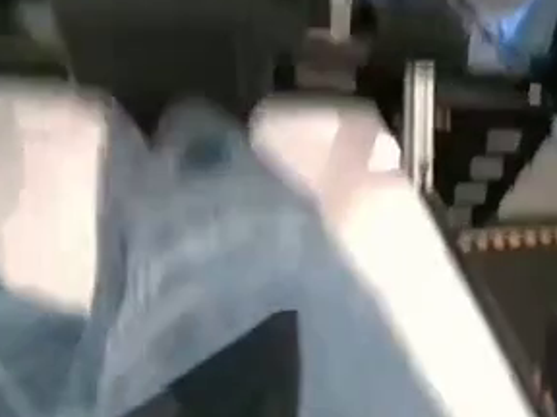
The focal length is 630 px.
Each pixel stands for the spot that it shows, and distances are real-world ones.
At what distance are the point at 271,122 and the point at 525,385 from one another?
300 mm

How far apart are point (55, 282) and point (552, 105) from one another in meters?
0.566

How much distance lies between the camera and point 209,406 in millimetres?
71

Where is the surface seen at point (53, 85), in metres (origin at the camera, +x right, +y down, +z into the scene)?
(-0.169, -0.093, 0.508)

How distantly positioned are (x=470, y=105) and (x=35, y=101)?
0.410m

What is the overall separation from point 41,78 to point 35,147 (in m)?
0.075

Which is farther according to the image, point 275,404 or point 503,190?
point 503,190

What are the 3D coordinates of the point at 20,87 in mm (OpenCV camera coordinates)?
(-188, -89, 496)

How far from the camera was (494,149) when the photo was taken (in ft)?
2.315

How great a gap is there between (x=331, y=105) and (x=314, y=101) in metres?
0.017

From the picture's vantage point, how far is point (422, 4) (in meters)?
0.223

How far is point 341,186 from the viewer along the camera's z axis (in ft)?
1.714

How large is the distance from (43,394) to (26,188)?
15.1cm

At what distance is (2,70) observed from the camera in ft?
1.644

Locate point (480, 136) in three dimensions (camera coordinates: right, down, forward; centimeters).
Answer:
(22.7, -8.1, 68.3)

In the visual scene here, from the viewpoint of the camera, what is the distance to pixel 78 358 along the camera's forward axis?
1.163 ft

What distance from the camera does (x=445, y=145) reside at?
68.1 cm

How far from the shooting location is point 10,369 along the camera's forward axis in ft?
1.124

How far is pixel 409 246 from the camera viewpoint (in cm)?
49.4
